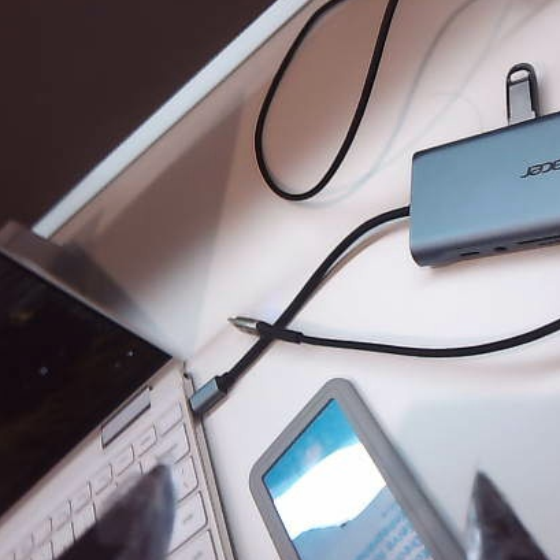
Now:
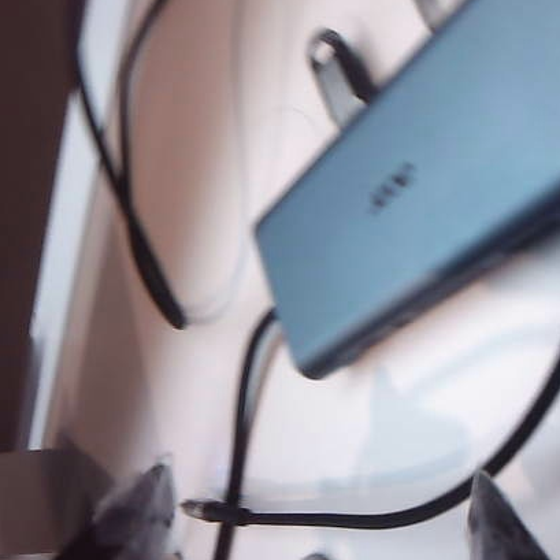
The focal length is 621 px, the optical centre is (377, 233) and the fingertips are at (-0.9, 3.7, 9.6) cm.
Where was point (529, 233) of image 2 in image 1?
out of view
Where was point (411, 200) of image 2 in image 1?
[554, 179]
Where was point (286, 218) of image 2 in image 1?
[445, 158]
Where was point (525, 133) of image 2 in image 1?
out of view
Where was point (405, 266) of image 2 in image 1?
[528, 214]
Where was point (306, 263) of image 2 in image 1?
[451, 188]
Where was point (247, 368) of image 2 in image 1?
[349, 242]
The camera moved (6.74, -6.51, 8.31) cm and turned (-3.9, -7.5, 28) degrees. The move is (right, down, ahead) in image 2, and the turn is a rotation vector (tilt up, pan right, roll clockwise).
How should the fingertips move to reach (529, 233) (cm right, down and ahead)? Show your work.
In image 1: out of view, so can't triangulate
Estimated depth ≈ 12.5 cm
Right of the camera = (x − centre x) × depth / focal length = (529 − 377) × 12.5 / 621 = 3.1 cm
Down from the camera = (y − centre y) × depth / focal length = (233 − 233) × 12.5 / 621 = 0.0 cm
From the fingertips = (right, down, depth) − fingertips = (3.1, 0.0, 12.5) − (-0.9, 3.7, 9.6) = (4.0, -3.7, 2.9) cm
Between the fingers? no
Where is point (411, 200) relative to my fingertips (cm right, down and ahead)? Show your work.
In image 1: (554, 179)
Lens distortion: small
With the camera's turn undone = (554, 179) rotated by (3.9, 7.5, -28) degrees = (585, 33)
Parallax in x = 585 − 411 = 174 px
Pixels from centre = 585 − 377 = 208 px
Depth = (focal length × move right − pixels from centre × move ahead) / parallax = (621 × 6.74 − 208 × 8.31) / 174 = (4185.54 − 1728.48) / 174 = 2457.06 / 174 = 14.1 cm
Right of the camera = (x − centre x) × depth / focal length = (411 − 377) × 14.1 / 621 = 0.8 cm
Down from the camera = (y − centre y) × depth / focal length = (200 − 233) × 14.1 / 621 = -0.7 cm
From the fingertips = (right, down, depth) − fingertips = (0.8, -0.7, 14.1) − (-0.9, 3.7, 9.6) = (1.7, -4.4, 4.5) cm
Between the fingers? no
